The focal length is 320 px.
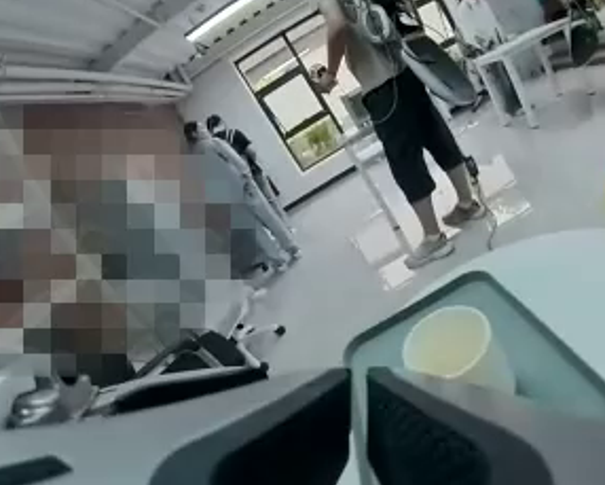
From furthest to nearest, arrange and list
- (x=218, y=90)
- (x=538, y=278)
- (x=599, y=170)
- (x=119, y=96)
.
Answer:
(x=218, y=90)
(x=119, y=96)
(x=599, y=170)
(x=538, y=278)

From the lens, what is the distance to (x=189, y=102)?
452.8 cm

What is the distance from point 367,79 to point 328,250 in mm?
1666

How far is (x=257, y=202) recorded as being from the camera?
290.9cm

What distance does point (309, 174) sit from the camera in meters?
4.602

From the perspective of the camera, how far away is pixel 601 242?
308mm

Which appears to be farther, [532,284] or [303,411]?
[532,284]

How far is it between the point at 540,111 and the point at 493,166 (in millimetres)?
1089

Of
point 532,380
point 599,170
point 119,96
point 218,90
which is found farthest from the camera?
point 218,90

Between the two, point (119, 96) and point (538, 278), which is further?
point (119, 96)

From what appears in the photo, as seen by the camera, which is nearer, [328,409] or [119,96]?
[328,409]

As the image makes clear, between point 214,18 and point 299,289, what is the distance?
2.812 metres

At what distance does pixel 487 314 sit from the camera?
35.9 cm

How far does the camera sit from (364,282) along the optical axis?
2066mm

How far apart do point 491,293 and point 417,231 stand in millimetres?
1949

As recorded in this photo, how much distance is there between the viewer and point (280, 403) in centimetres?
8.0

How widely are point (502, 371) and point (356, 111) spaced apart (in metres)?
1.982

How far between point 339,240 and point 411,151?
146.1cm

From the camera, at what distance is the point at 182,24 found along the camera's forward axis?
3.088 meters

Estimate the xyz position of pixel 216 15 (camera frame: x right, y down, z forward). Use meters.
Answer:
(-0.949, -2.279, 2.810)

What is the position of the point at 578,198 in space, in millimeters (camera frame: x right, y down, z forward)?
(1436, -209, 1290)

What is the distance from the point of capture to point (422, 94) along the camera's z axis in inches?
57.65

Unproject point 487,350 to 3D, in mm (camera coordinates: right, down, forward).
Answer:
(143, 89, 222)
